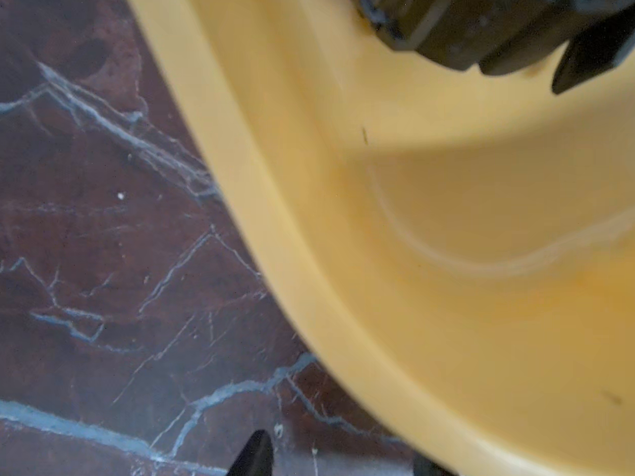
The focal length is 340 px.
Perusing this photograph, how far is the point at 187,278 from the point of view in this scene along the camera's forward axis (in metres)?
0.109

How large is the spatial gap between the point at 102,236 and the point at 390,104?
9.5 cm

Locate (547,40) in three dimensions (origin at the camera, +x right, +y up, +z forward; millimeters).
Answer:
(45, 36, 66)

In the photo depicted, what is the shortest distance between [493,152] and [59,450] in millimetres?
164

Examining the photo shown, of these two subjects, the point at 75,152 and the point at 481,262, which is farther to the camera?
the point at 75,152

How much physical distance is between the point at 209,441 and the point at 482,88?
129 mm

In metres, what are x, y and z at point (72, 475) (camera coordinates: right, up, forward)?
(-0.083, -0.076, 0.121)

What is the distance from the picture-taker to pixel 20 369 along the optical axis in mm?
120

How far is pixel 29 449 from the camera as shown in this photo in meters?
0.122

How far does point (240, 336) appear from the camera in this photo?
0.354 feet

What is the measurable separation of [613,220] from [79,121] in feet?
0.505

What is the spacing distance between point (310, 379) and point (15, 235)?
0.103m

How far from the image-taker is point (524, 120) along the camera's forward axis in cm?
8.7

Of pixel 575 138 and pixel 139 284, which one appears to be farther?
pixel 139 284

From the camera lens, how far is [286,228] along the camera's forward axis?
1.40 inches

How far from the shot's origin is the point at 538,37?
6.4 centimetres

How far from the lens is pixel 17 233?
117 millimetres

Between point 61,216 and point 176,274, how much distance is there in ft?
0.131

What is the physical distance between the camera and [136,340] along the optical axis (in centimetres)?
11.3

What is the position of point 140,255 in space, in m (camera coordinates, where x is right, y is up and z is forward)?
(-0.054, -0.005, 0.111)

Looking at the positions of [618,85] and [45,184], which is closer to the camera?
[618,85]
